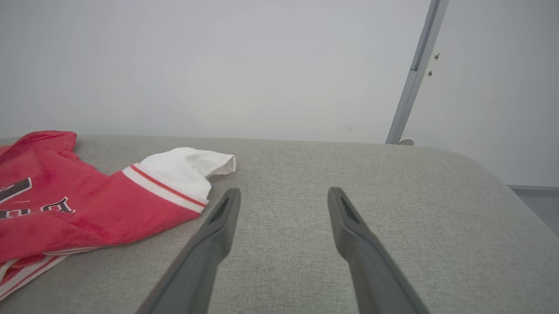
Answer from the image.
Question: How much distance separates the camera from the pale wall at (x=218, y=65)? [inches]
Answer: 18.8 inches

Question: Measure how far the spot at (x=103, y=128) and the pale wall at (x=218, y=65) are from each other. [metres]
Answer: 0.374 metres

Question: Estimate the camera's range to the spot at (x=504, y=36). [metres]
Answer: 0.473 metres

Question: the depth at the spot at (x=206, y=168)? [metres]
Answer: 0.273 metres

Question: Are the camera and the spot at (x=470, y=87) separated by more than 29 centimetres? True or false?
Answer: true

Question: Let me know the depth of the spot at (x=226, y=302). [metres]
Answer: 0.184 metres

